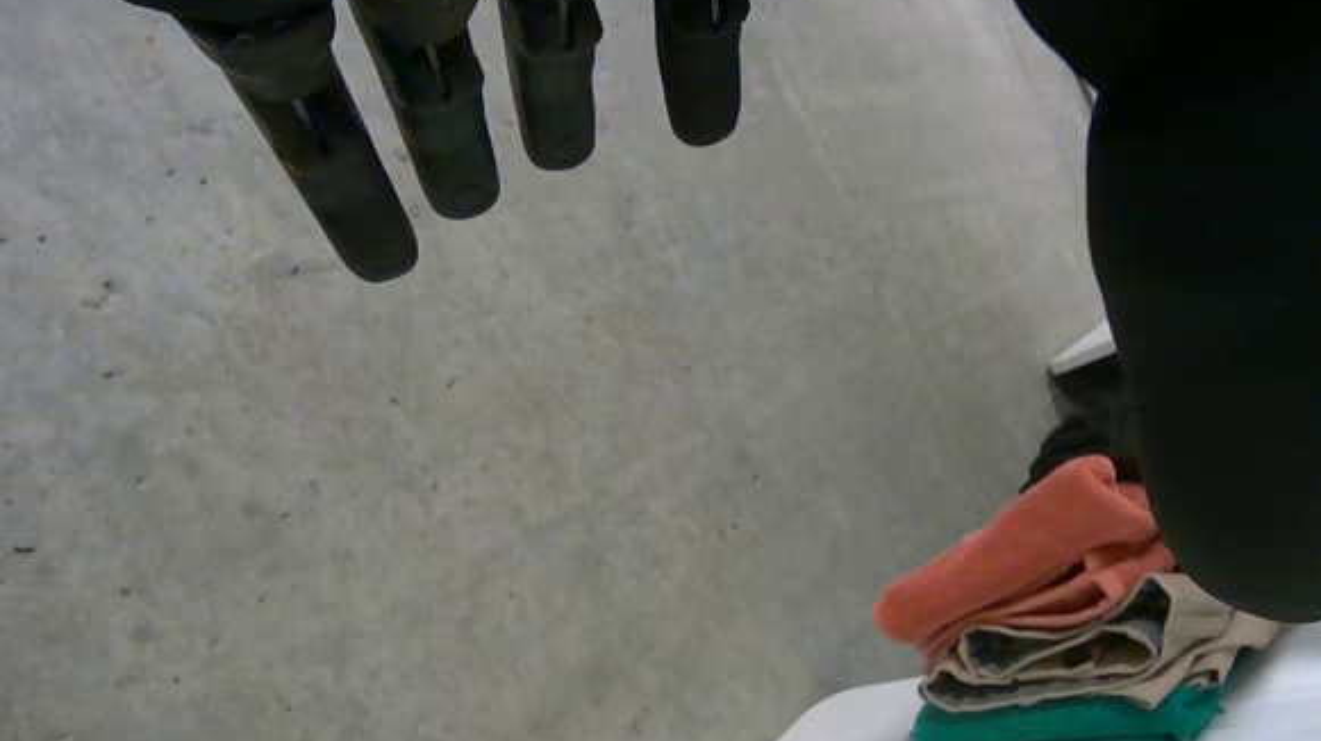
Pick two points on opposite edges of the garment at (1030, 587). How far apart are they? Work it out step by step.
Actual span ≈ 7.7 cm
Endpoints: (989, 525), (1056, 625)
Span in the image = √((1056 − 989)² + (625 − 525)²) = 120 px
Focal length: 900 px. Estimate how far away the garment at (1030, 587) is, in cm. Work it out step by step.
Distance from the camera = focal length × actual span ÷ span in the image = 900 × 7.7 ÷ 120 = 57.8 cm
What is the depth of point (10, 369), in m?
0.537
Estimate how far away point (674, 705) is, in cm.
82.8
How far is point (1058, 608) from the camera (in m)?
0.576
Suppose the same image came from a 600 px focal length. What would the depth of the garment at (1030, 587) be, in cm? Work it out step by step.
Distance from the camera = focal length × actual span ÷ span in the image = 600 × 7.7 ÷ 120 = 38.5 cm
